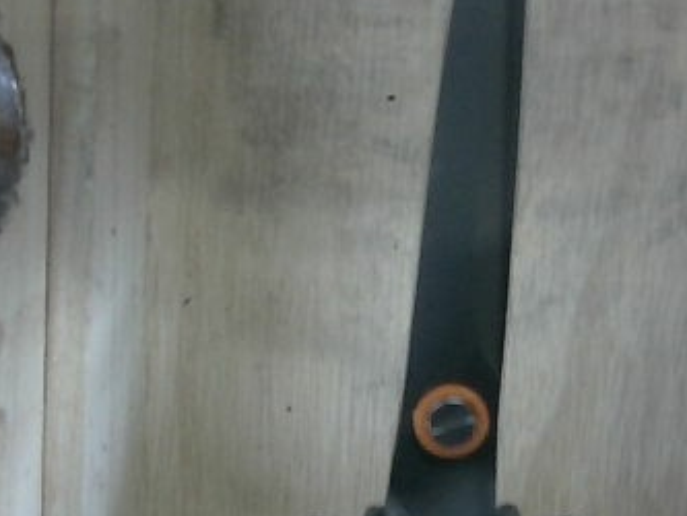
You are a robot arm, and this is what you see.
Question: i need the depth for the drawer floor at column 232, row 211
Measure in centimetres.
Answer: 23.9 cm, roughly.

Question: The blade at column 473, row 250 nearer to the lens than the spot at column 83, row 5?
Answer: yep

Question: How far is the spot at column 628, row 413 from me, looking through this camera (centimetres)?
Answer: It's 23.3 cm away.

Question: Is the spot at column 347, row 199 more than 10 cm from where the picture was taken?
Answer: yep

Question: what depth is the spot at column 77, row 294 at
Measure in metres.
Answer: It's 0.209 m away.

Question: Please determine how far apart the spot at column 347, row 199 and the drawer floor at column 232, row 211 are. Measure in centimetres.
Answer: 2.9 cm or so.

